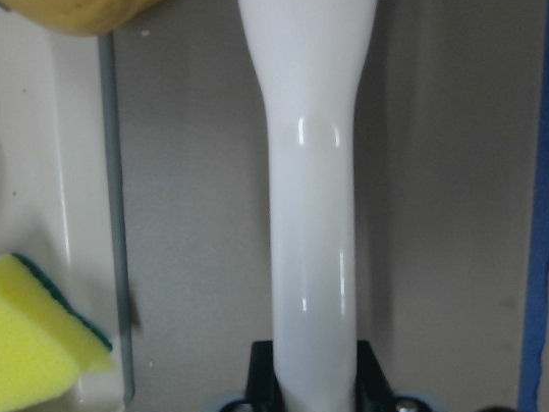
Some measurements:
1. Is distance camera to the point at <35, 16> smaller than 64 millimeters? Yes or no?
no
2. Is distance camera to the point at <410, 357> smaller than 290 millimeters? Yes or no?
yes
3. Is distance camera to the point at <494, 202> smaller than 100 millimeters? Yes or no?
no
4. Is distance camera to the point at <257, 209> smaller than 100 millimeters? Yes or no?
no
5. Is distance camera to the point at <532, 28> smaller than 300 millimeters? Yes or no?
yes
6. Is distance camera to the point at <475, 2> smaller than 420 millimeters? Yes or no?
yes
